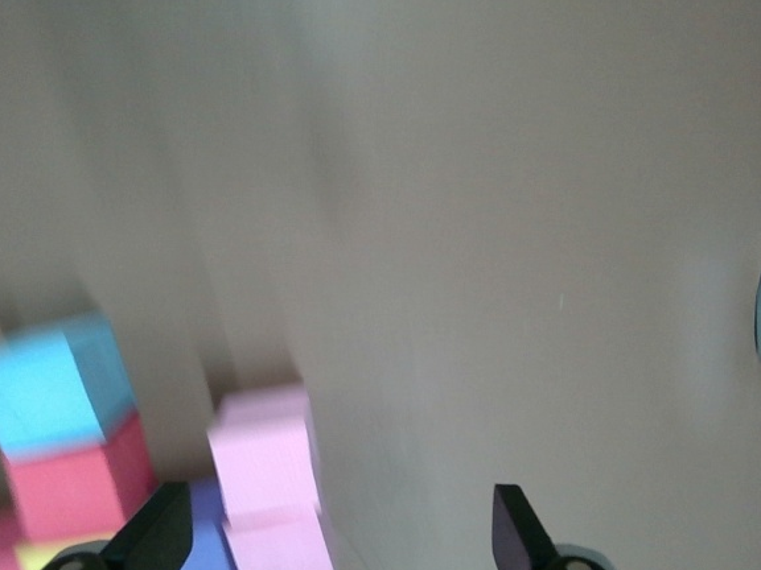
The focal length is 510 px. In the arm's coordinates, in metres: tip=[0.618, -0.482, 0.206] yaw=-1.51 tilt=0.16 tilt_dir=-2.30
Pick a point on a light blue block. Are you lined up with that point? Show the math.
Light blue block: at (54, 392)
Going straight down, the gripper lands at: (326, 348)
Gap right in the picture: about -0.161 m
Gap up in the picture: about -0.004 m
Picture right, in the arm's axes = (cos(yaw), sin(yaw)) = (cos(-1.51), sin(-1.51)) = (0.061, -0.998)
Picture up, in the arm's axes = (-sin(yaw), cos(yaw)) = (0.998, 0.061)
Move = gap right * picture right + gap up * picture up = -0.161 * (0.061, -0.998) + (-0.004) * (0.998, 0.061) = (-0.014, 0.160) m
New position = tip + move = (0.618, -0.482) + (-0.014, 0.160) = (0.604, -0.322) m
Length of the move = sqrt((-0.014)^2 + 0.160^2) = 0.161 m
Lined up (within 0.02 m)? 0.161 >= 0.02, so no
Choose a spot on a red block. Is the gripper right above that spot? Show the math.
Red block: at (83, 491)
Going straight down, the gripper lands at: (326, 348)
Gap right in the picture: about -0.154 m
Gap up in the picture: about -0.070 m
Picture right, in the arm's axes = (cos(yaw), sin(yaw)) = (cos(-1.51), sin(-1.51)) = (0.061, -0.998)
Picture up, in the arm's axes = (-sin(yaw), cos(yaw)) = (0.998, 0.061)
Move = gap right * picture right + gap up * picture up = -0.154 * (0.061, -0.998) + (-0.070) * (0.998, 0.061) = (-0.079, 0.149) m
New position = tip + move = (0.618, -0.482) + (-0.079, 0.149) = (0.539, -0.333) m
Length of the move = sqrt((-0.079)^2 + 0.149^2) = 0.169 m
Lined up (within 0.02 m)? 0.169 >= 0.02, so no
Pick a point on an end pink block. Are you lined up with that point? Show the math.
End pink block: at (259, 440)
Going straight down, the gripper lands at: (326, 348)
Gap right in the picture: about -0.045 m
Gap up in the picture: about -0.042 m
Picture right, in the arm's axes = (cos(yaw), sin(yaw)) = (cos(-1.51), sin(-1.51)) = (0.061, -0.998)
Picture up, in the arm's axes = (-sin(yaw), cos(yaw)) = (0.998, 0.061)
Move = gap right * picture right + gap up * picture up = -0.045 * (0.061, -0.998) + (-0.042) * (0.998, 0.061) = (-0.045, 0.042) m
New position = tip + move = (0.618, -0.482) + (-0.045, 0.042) = (0.573, -0.440) m
Length of the move = sqrt((-0.045)^2 + 0.042^2) = 0.062 m
Lined up (within 0.02 m)? 0.062 >= 0.02, so no
